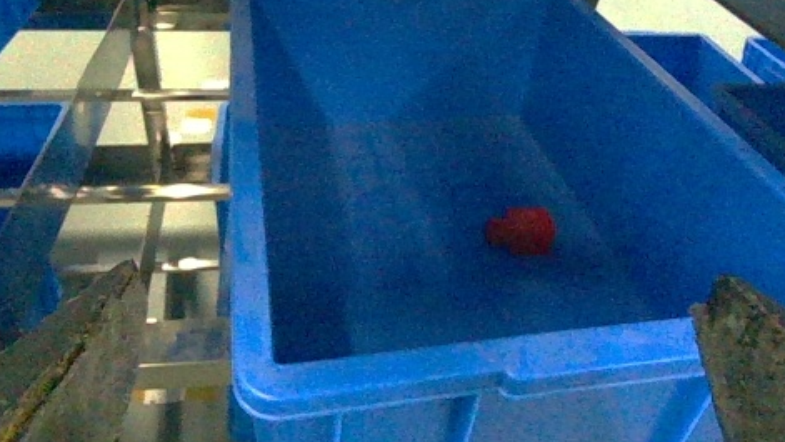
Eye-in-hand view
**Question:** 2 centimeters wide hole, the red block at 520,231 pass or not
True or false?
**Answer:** False

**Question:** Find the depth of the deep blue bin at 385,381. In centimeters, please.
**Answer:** 28.1 centimeters

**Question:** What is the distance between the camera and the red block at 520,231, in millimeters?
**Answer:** 592 millimeters

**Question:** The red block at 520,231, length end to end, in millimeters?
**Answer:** 62 millimeters

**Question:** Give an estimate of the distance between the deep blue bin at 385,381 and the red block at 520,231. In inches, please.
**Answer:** 13.3 inches

